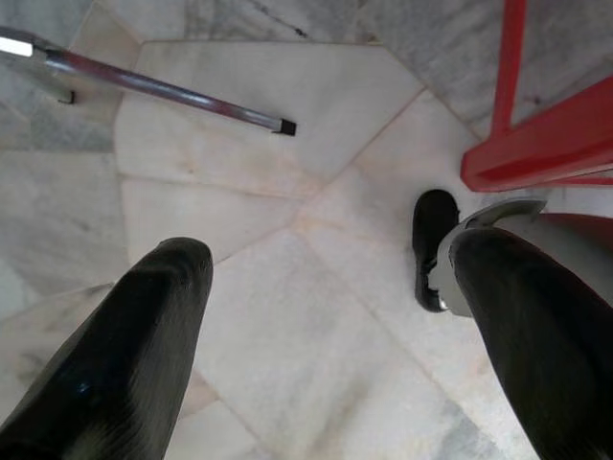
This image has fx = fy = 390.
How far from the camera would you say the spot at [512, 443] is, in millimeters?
651 mm
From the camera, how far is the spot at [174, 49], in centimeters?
66.2 cm
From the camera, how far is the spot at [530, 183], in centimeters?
46.2 cm
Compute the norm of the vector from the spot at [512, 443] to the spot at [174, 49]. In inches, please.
34.4 in
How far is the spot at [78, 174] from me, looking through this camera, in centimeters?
69.5 cm
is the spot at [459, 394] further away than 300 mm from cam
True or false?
True
